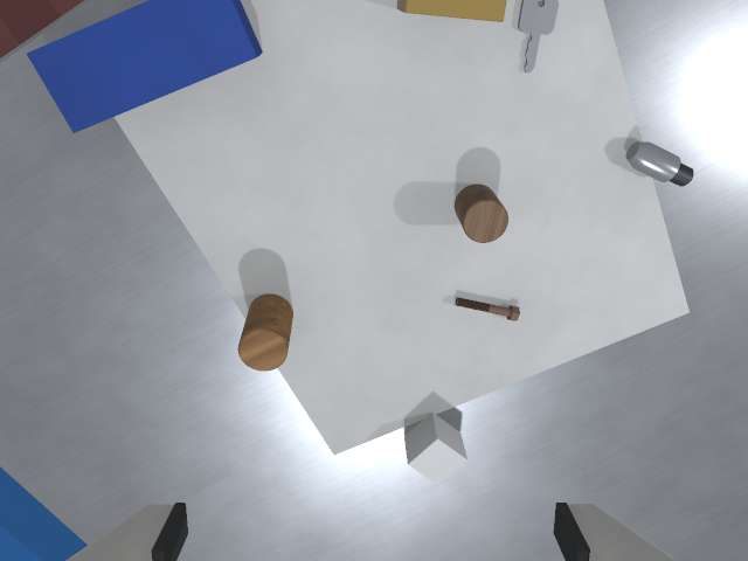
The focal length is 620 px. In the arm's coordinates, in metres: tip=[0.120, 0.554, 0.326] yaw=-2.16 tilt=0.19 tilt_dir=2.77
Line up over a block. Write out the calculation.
Block: at (143, 56)
Spot straight below the gripper: (353, 178)
Error right in the picture ≈ -0.107 m
Error up in the picture ≈ 0.073 m
Picture right, in the arm's axes = (cos(yaw), sin(yaw)) = (cos(-2.16), sin(-2.16)) = (-0.556, -0.831)
Picture up, in the arm's axes = (-sin(yaw), cos(yaw)) = (0.831, -0.556)
Move = error right × picture right + error up × picture up = -0.107 × (-0.556, -0.831) + 0.073 × (0.831, -0.556) = (0.120, 0.048) m
Target = tip + move = (0.120, 0.554) + (0.120, 0.048) = (0.240, 0.602) m
Distance to move = √(0.120² + 0.048²) = 0.129 m
Lined up before moving (within 0.02 m)? 0.129 ≥ 0.02, so no
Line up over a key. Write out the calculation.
Key: at (535, 26)
Spot straight below the gripper: (353, 178)
Error right in the picture ≈ 0.101 m
Error up in the picture ≈ 0.086 m
Picture right, in the arm's axes = (cos(yaw), sin(yaw)) = (cos(-2.16), sin(-2.16)) = (-0.556, -0.831)
Picture up, in the arm's axes = (-sin(yaw), cos(yaw)) = (0.831, -0.556)
Move = error right × picture right + error up × picture up = 0.101 × (-0.556, -0.831) + 0.086 × (0.831, -0.556) = (0.015, -0.132) m
Target = tip + move = (0.120, 0.554) + (0.015, -0.132) = (0.135, 0.422) m
Distance to move = √(0.015² + (-0.132)²) = 0.133 m
Lined up before moving (within 0.02 m)? 0.133 ≥ 0.02, so no
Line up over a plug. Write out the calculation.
Plug: at (658, 164)
Spot straight below the gripper: (353, 178)
Error right in the picture ≈ 0.179 m
Error up in the picture ≈ 0.013 m
Picture right, in the arm's axes = (cos(yaw), sin(yaw)) = (cos(-2.16), sin(-2.16)) = (-0.556, -0.831)
Picture up, in the arm's axes = (-sin(yaw), cos(yaw)) = (0.831, -0.556)
Move = error right × picture right + error up × picture up = 0.179 × (-0.556, -0.831) + 0.013 × (0.831, -0.556) = (-0.089, -0.156) m
Target = tip + move = (0.120, 0.554) + (-0.089, -0.156) = (0.031, 0.398) m
Distance to move = √((-0.089)² + (-0.156)²) = 0.180 m
Lined up before moving (within 0.02 m)? 0.180 ≥ 0.02, so no
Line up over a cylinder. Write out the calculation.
Cylinder: at (480, 213)
Spot straight below the gripper: (353, 178)
Error right in the picture ≈ 0.073 m
Error up in the picture ≈ -0.012 m
Picture right, in the arm's axes = (cos(yaw), sin(yaw)) = (cos(-2.16), sin(-2.16)) = (-0.556, -0.831)
Picture up, in the arm's axes = (-sin(yaw), cos(yaw)) = (0.831, -0.556)
Move = error right × picture right + error up × picture up = 0.073 × (-0.556, -0.831) + (-0.012) × (0.831, -0.556) = (-0.051, -0.054) m
Target = tip + move = (0.120, 0.554) + (-0.051, -0.054) = (0.069, 0.500) m
Distance to move = √((-0.051)² + (-0.054)²) = 0.074 m
Lined up before moving (within 0.02 m)? 0.074 ≥ 0.02, so no
